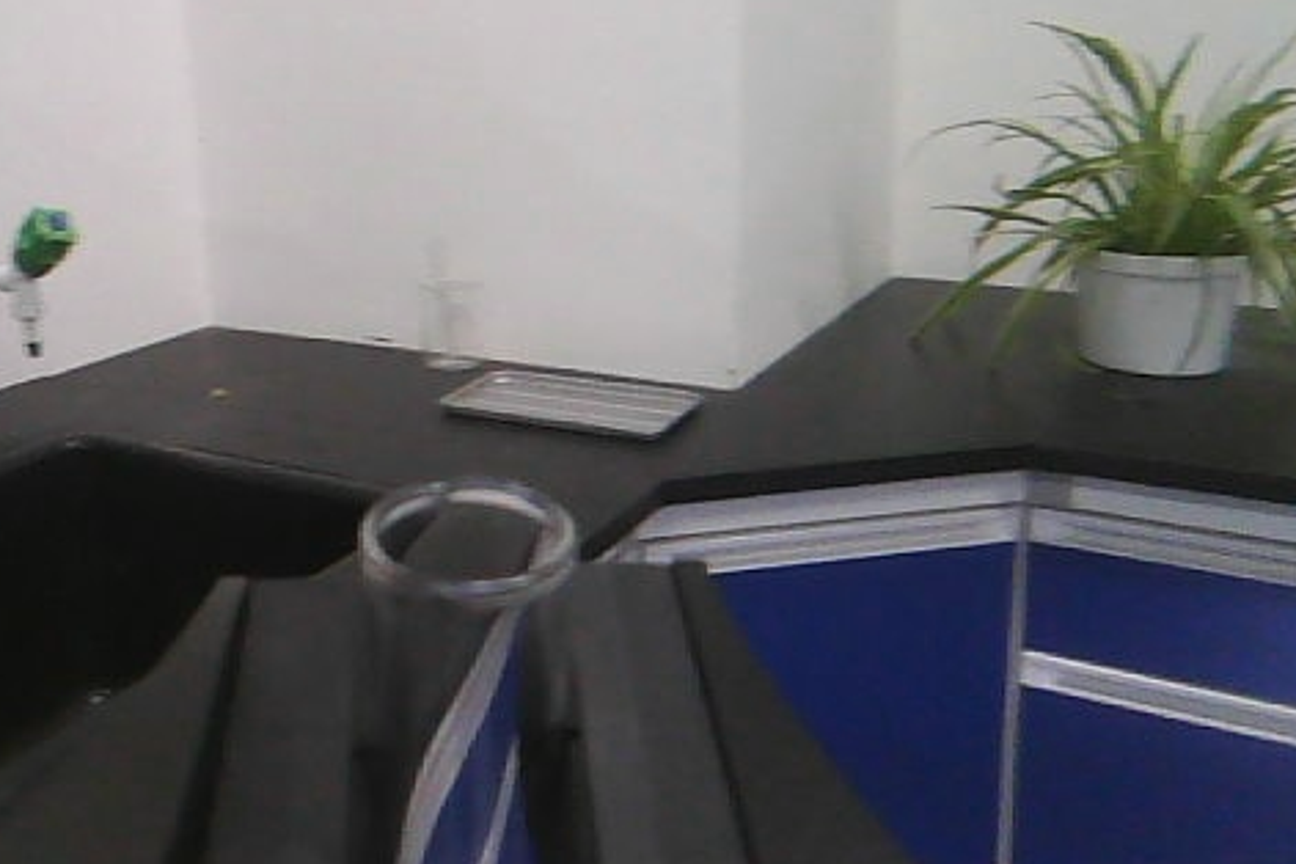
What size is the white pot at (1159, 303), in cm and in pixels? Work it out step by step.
Actual size ≈ 12.6 cm
Edges: (1158, 375), (1161, 257)
Apparent size = √((1161 − 1158)² + (375 − 257)²) = 118 px
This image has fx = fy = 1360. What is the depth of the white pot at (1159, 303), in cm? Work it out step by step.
Depth = focal length × actual size / apparent size = 1360 × 12.6 / 118 = 145.2 cm
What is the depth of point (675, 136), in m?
1.354
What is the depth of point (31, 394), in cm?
141.6
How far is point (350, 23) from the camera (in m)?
1.518
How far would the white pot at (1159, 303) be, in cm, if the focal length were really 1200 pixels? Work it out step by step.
Depth = focal length × actual size / apparent size = 1200 × 12.6 / 118 = 128.1 cm
